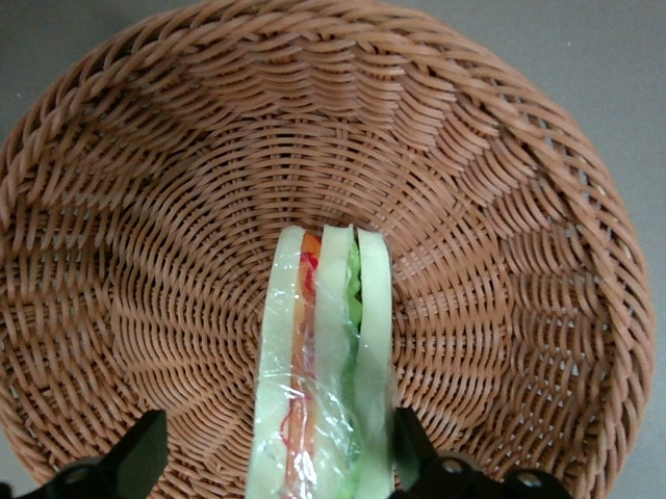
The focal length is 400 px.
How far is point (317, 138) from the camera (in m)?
0.187
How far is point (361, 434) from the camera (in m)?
0.140
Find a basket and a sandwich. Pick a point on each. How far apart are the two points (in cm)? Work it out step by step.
Basket: pixel (125, 208), depth ≈ 20.3 cm
Sandwich: pixel (324, 365), depth ≈ 14.6 cm
Difference across the image ≈ 12.0 cm
Depth difference = 20.3 - 14.6 = 5.7 cm
Straight-line distance = √(difference across the image² + depth difference²) = √(12.0² + 5.7²) = 13.3 cm
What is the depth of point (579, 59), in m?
0.181
